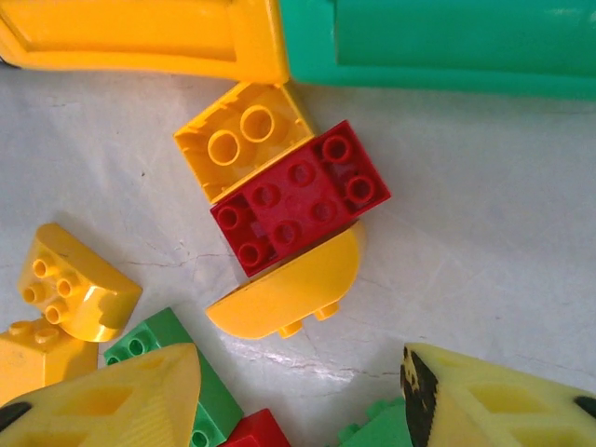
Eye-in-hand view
Operator: State which side of the image the green brick at (218, 416) should be moved toward to align with the gripper.
Robot: right
Operator: Down or up in the image: which way moves the gripper away from the green brick at (218, 416)?
Robot: up
Operator: To get the green brick at (218, 416) to the red lego at (299, 202), which way does it have to go in the frame: down or up?
Robot: up
Operator: Would going 0.02 metres forward leave the gripper's fingertips short of the green brick at (218, 416)? Reply YES or NO.
Robot: YES
